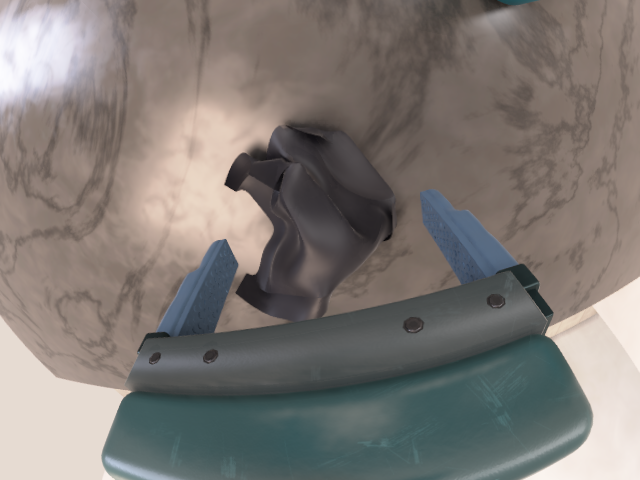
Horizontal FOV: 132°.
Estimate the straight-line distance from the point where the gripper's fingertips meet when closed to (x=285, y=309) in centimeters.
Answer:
6.1

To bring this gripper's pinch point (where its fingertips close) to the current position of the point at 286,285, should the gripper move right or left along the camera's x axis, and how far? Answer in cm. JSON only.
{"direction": "left", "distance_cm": 2.3}

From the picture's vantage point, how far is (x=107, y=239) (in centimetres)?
22.6

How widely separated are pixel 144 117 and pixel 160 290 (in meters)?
0.177

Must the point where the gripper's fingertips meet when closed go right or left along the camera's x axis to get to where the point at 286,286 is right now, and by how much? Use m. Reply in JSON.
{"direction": "left", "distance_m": 0.023}

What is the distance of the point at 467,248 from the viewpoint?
0.301ft

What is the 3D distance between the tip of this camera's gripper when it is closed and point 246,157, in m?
0.075

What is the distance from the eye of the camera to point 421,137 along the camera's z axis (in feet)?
0.601

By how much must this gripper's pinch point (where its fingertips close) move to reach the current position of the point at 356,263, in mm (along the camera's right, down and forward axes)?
(20, 19, 13)

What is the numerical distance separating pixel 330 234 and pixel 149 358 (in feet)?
0.357

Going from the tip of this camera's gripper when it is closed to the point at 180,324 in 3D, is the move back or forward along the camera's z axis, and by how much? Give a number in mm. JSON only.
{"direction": "back", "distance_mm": 55}

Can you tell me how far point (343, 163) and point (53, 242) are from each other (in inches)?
13.70

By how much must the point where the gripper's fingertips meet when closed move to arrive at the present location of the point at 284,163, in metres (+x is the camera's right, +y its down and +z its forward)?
(-0.023, -0.040, 0.007)

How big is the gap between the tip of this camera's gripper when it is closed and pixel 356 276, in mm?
108

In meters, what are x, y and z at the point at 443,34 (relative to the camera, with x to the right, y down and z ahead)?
(0.085, -0.142, 0.142)

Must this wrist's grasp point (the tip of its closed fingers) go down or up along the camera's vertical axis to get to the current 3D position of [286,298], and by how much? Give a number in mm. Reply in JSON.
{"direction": "down", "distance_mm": 44}

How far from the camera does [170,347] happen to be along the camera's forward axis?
0.226 ft

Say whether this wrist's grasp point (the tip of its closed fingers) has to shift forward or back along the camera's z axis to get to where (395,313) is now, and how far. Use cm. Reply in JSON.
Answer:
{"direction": "back", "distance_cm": 9.1}

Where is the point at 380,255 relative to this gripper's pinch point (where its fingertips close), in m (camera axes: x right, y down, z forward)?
(0.051, 0.019, 0.084)

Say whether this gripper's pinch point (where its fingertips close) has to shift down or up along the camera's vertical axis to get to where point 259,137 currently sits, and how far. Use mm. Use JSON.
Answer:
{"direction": "up", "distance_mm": 67}
